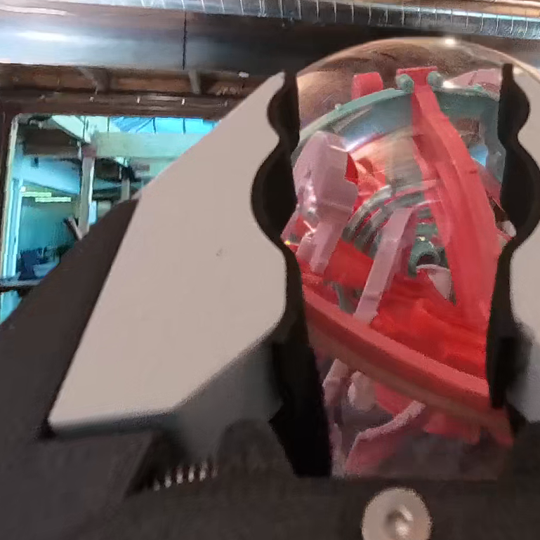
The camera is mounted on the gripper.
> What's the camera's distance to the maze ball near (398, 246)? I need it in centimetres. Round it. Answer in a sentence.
The maze ball near (398, 246) is at a depth of 14 cm.
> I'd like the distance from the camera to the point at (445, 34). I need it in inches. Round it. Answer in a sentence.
From where the picture was taken, the point at (445, 34) is about 148 in away.
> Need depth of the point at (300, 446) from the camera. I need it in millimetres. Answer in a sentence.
The z-distance from the camera to the point at (300, 446) is 124 mm.
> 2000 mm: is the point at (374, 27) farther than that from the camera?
Yes
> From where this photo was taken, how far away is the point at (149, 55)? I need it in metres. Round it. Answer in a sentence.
The depth of the point at (149, 55) is 4.11 m.
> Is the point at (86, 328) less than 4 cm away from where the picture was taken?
No
